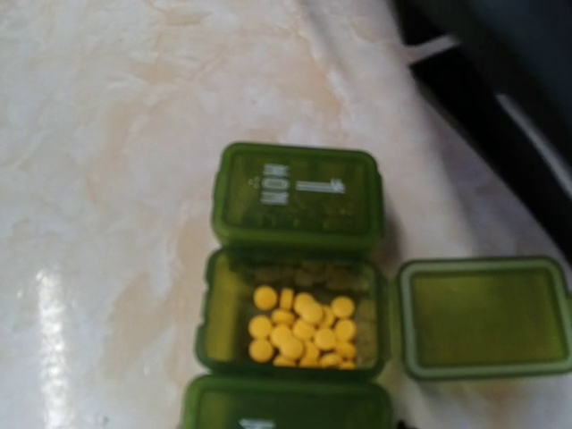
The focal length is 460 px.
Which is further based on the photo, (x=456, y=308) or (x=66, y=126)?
(x=66, y=126)

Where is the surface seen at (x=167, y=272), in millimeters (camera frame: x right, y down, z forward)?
(-31, 16, 122)

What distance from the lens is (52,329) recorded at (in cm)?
11.1

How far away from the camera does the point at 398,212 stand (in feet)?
0.45

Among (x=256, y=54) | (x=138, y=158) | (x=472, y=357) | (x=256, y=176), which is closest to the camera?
(x=472, y=357)

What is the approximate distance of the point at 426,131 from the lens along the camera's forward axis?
0.513 ft

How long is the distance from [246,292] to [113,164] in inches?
2.47

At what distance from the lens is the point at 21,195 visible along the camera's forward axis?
0.13 meters

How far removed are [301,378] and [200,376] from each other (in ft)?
0.06

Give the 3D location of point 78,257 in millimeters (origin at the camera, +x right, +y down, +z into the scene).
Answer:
(-58, 12, 122)

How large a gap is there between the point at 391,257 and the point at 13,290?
0.11m

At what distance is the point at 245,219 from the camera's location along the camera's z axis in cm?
10.5

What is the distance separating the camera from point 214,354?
92 mm

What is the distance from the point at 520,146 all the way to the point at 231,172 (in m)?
0.07

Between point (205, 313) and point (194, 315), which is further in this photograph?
point (194, 315)

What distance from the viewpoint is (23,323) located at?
111mm

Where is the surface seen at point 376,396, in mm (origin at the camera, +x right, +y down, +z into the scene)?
(18, 35, 84)

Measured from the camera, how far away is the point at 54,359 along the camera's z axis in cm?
10.6

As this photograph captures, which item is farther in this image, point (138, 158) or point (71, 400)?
point (138, 158)

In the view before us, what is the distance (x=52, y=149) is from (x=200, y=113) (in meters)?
0.05

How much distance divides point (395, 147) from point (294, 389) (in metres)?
0.10

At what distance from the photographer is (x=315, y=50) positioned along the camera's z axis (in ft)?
0.58

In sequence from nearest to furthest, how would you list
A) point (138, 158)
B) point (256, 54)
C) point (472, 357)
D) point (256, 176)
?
point (472, 357), point (256, 176), point (138, 158), point (256, 54)
